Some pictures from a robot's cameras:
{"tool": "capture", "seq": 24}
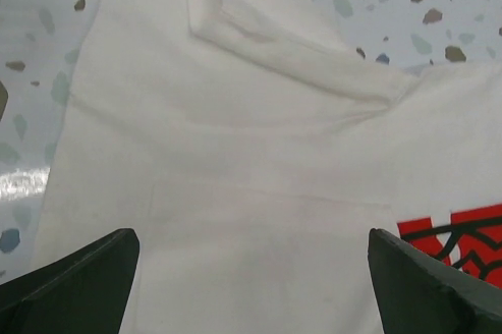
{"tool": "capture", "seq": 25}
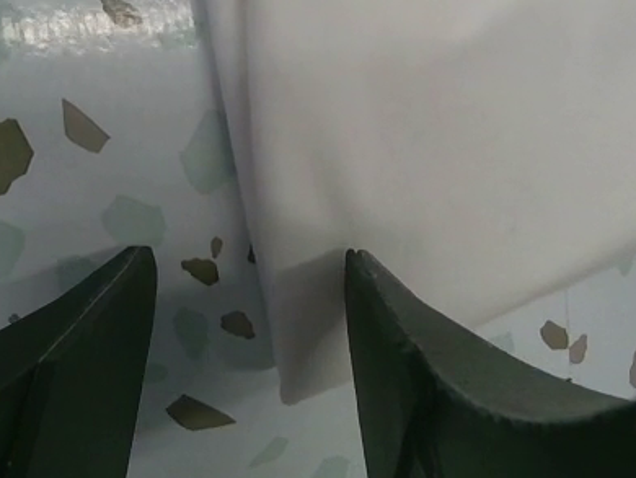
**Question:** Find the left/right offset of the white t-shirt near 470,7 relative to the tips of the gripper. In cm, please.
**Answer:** Right by 6.0 centimetres

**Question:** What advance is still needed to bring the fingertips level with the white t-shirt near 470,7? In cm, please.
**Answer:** 6.4 centimetres

